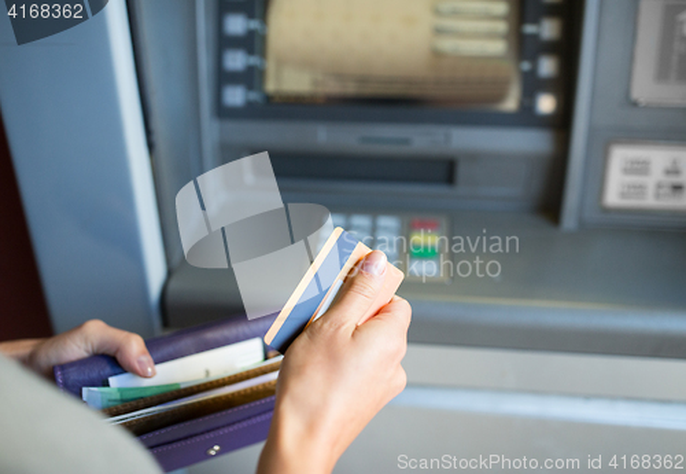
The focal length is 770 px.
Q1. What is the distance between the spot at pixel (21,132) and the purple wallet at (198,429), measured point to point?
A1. About 24.7 cm.

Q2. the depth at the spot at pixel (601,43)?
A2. About 63.0 cm.

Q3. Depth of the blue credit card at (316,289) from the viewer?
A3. About 46.1 cm.

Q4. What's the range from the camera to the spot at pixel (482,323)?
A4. About 57.6 cm.

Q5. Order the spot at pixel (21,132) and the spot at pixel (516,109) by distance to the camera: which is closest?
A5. The spot at pixel (21,132).

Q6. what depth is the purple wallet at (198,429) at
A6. About 52.5 cm.

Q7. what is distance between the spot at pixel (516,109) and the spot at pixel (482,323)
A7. About 20.2 cm.

